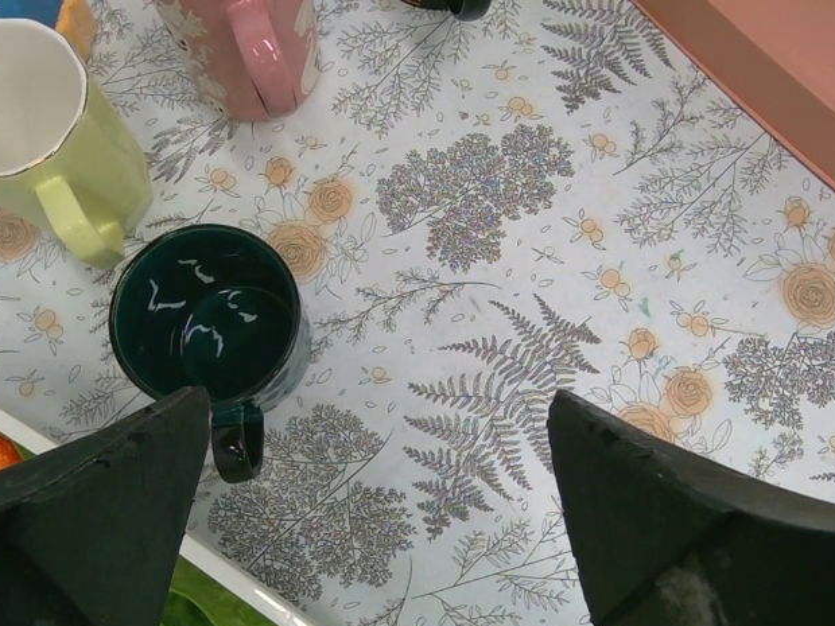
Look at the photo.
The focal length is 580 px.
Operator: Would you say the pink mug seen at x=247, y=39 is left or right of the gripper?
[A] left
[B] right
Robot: A
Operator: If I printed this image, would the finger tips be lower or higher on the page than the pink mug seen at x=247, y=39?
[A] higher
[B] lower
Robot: B
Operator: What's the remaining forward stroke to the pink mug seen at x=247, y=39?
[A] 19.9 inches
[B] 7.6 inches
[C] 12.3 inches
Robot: B
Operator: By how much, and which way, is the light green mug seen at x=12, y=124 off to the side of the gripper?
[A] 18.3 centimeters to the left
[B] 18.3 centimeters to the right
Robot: A
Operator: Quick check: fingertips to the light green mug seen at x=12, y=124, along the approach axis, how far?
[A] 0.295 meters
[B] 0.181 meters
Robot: B
